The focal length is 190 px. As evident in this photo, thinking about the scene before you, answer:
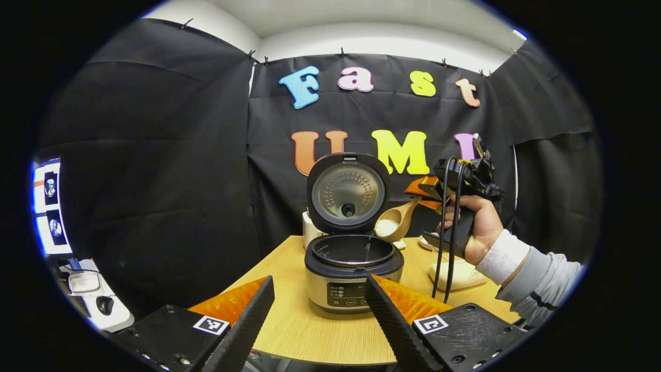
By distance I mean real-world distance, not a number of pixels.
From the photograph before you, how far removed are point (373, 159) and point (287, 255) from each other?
21.07 inches

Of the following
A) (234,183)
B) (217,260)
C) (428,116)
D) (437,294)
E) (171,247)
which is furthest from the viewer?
(428,116)

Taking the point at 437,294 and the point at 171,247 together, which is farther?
the point at 171,247

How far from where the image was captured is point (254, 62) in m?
1.02

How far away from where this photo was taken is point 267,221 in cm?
106.7

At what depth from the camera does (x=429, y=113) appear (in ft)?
3.38

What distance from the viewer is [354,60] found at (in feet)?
3.37

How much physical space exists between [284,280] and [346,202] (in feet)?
1.07

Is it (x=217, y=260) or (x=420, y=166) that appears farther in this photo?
(x=420, y=166)

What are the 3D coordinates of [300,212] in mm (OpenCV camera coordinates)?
(-166, 165, 1040)

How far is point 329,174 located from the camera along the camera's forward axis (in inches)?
18.93

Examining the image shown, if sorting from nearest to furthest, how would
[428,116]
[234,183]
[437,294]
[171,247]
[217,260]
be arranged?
1. [437,294]
2. [171,247]
3. [217,260]
4. [234,183]
5. [428,116]

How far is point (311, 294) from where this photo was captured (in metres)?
0.35

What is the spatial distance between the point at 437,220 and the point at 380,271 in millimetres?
909

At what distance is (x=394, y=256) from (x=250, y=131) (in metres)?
1.07

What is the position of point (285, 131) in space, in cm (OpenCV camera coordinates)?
(-26.5, -37.2, 106.3)

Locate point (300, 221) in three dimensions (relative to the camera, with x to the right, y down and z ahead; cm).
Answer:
(-16.8, 22.5, 104.8)

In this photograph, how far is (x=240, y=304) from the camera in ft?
0.29

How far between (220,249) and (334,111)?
1.08m

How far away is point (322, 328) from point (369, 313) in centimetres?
11.8

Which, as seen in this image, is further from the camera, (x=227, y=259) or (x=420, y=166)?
(x=420, y=166)

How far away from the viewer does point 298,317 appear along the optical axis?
0.32 metres

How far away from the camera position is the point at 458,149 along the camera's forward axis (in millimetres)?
998
